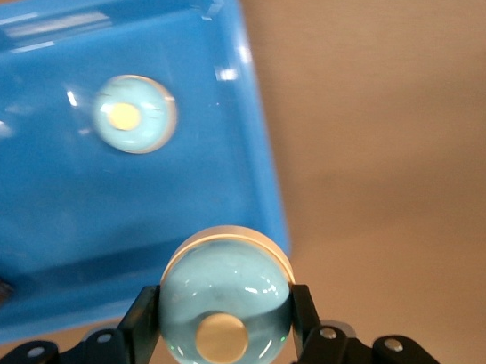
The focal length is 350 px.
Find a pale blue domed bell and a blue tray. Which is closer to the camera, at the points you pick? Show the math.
Pale blue domed bell: at (224, 309), depth ~ 12.9 cm
Blue tray: at (78, 220), depth ~ 31.6 cm
Depths: 12.9 < 31.6
Closer to the camera: pale blue domed bell
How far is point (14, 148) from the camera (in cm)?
30.0
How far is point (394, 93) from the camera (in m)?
0.309
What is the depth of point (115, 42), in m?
0.286
